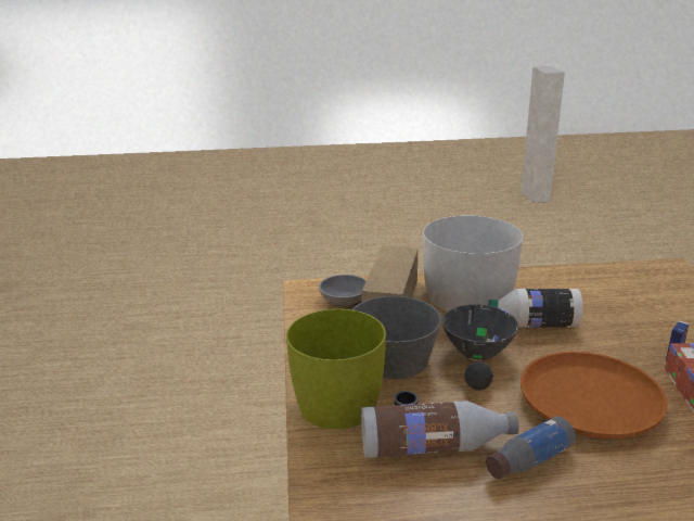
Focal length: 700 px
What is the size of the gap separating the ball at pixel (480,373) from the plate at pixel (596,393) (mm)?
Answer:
40
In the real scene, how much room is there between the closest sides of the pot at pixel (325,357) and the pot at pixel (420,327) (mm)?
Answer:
7
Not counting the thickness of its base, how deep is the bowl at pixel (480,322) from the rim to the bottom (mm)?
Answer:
54
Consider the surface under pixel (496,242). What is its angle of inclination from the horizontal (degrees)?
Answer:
87
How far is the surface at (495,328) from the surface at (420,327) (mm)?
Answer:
127
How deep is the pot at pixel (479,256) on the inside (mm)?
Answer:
126
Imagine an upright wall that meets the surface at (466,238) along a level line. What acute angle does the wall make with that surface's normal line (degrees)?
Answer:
87
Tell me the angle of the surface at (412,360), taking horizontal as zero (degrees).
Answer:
76
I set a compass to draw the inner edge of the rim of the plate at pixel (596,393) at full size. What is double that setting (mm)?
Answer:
195
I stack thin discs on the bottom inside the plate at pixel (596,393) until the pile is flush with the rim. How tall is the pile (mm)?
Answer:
17
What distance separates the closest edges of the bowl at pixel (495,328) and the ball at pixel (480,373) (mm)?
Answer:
26
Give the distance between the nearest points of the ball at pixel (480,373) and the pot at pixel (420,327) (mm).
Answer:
63
